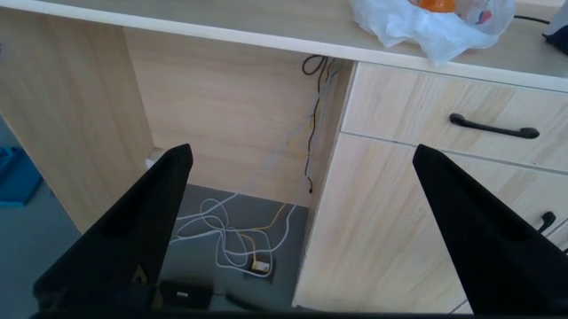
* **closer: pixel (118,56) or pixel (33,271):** pixel (118,56)
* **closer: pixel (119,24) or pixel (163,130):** pixel (119,24)
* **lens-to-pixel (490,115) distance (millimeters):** 467
